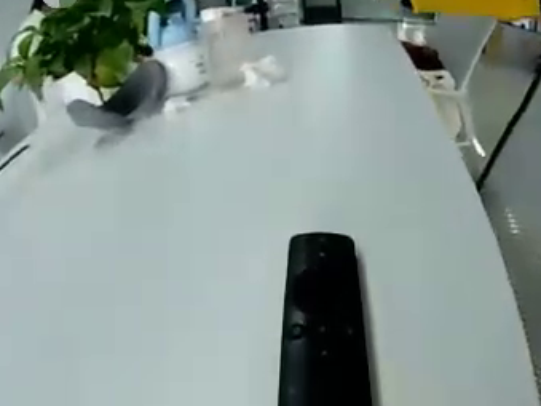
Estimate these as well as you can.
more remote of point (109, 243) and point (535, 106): point (109, 243)
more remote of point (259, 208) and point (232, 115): point (232, 115)
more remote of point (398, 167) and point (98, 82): point (98, 82)
